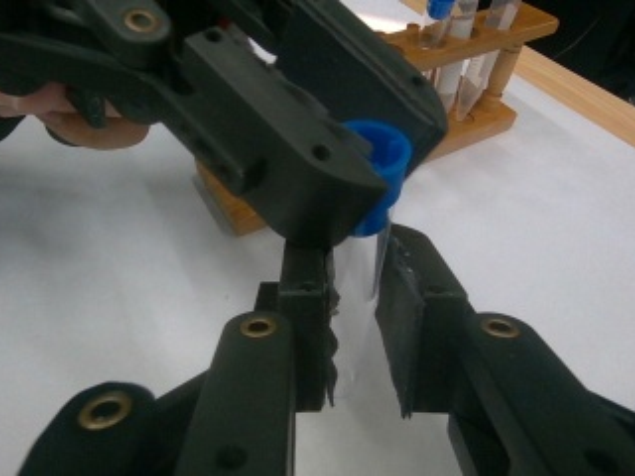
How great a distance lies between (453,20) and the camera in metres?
0.25

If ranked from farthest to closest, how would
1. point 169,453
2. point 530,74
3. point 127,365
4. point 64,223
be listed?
point 530,74, point 64,223, point 127,365, point 169,453

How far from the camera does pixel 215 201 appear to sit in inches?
11.01

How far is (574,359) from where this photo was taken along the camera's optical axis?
0.22 meters

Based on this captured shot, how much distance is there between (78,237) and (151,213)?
0.146ft

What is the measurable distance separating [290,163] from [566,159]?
317 mm

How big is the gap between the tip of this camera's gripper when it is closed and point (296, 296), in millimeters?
39

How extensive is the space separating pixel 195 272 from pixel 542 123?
0.30 metres

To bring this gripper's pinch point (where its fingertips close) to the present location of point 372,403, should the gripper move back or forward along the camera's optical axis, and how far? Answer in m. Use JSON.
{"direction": "forward", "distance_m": 0.089}

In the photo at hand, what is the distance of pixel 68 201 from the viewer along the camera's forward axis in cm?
27.5

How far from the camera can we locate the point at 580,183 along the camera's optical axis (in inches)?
12.20

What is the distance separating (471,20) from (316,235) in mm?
231

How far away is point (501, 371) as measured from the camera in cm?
6.3

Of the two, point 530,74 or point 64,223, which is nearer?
point 64,223

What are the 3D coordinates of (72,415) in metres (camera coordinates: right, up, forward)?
(-0.033, -0.024, 0.057)

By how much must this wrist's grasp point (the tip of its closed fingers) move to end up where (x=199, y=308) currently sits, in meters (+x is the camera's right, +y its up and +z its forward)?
(-0.070, -0.031, 0.116)

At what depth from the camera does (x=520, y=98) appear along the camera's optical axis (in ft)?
1.25

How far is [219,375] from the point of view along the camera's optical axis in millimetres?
61

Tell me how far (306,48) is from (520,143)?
289 millimetres

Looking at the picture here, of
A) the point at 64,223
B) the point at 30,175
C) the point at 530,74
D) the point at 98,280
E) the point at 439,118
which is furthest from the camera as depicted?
the point at 530,74

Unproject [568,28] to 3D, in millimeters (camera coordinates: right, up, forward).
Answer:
(756, 631, 1301)

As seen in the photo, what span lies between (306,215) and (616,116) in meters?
0.45

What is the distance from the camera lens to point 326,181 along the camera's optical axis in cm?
7.9

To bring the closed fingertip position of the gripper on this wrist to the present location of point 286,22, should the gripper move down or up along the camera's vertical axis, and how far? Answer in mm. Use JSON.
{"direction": "up", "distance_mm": 58}

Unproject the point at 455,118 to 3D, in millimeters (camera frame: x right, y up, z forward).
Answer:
(105, 92, 331)

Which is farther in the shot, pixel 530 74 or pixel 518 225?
pixel 530 74

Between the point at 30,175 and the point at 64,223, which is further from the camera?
the point at 30,175
